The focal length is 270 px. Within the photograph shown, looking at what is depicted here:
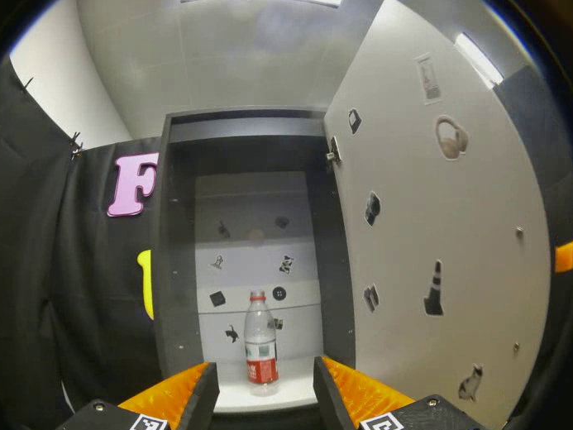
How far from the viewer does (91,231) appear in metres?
0.930

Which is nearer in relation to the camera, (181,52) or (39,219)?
(39,219)

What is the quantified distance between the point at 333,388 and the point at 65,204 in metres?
1.411

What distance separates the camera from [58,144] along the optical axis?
1.048 metres

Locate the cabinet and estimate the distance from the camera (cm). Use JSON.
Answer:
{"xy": [175, 263], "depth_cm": 55.1}

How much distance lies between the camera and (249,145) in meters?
0.616

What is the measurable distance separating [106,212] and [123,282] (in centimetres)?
37.9

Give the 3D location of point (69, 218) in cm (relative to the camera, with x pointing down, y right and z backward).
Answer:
(-0.3, -100.7, -92.2)

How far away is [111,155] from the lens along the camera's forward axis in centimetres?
110.7

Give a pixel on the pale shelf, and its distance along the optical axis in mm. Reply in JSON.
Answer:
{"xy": [284, 396], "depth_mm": 402}

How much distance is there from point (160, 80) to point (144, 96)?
33.6 centimetres

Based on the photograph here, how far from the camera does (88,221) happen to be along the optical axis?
3.105 feet

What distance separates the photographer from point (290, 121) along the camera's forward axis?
1.944 ft

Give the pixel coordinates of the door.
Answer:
(441, 247)

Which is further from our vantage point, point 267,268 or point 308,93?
point 308,93

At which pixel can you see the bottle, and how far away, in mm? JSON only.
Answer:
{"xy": [260, 342], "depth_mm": 463}

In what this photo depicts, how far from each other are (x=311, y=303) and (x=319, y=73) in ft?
8.404

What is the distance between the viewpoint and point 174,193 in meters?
0.574

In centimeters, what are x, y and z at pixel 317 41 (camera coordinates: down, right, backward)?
(-185.5, 33.0, -194.8)

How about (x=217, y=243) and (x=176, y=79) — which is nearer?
(x=217, y=243)

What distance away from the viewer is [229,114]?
1.869 ft
